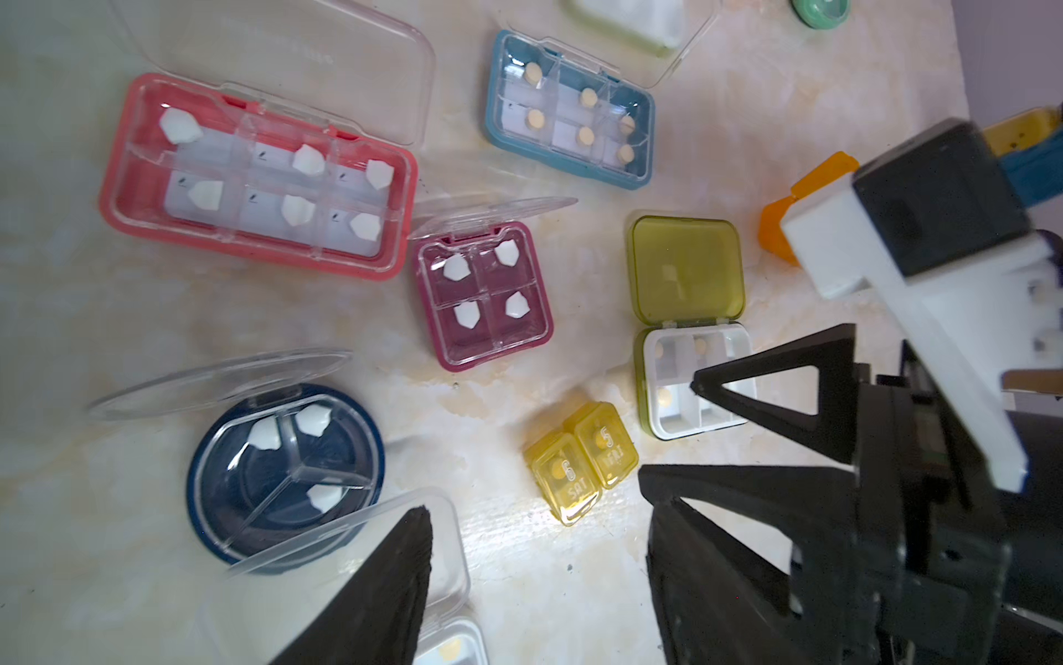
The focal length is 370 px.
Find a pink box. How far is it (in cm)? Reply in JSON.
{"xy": [255, 175], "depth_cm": 17.1}
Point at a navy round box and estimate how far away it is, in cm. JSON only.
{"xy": [284, 472], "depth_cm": 16.2}
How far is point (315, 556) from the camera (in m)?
0.163
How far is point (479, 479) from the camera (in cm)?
20.7
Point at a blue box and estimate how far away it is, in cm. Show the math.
Position in the image: (570, 110)
Edge pixels: (488, 81), (655, 137)
Apparent span = sqrt((655 - 488)^2 + (137 - 81)^2) = 176 px
Physical span ≈ 11.6 cm
Depth = focal length * physical span / apparent span = 370 * 11.6 / 176 = 24.4 cm
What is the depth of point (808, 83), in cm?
34.9
